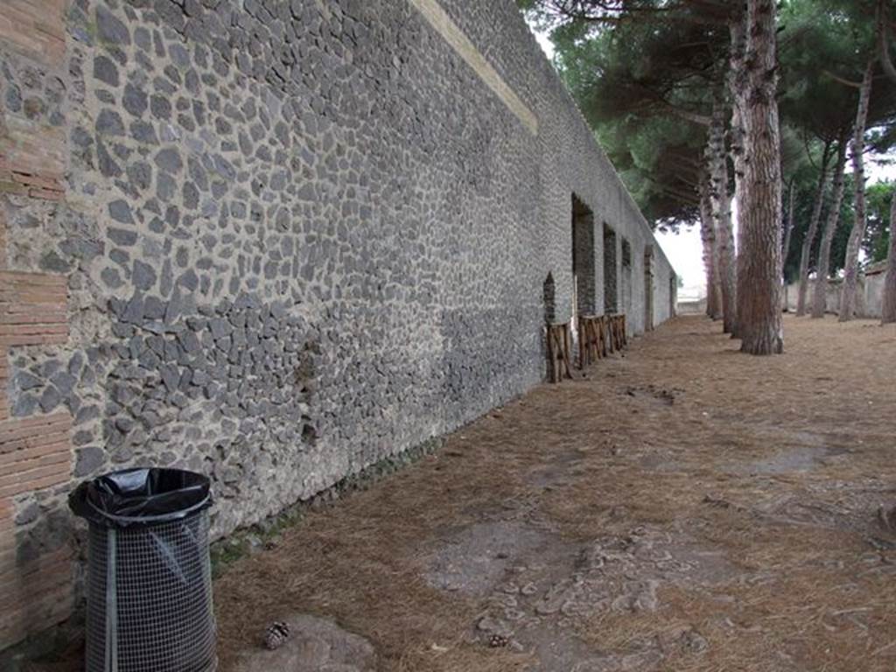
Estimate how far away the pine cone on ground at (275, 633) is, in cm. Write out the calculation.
Endpoints: (275, 621), (275, 649)
True size ~ 11.1 cm
Apparent size = 649 - 621 = 28 px
Focal length ~ 680 px
Distance from the camera = focal length * true size / apparent size = 680 * 11.1 / 28 = 269.6 cm
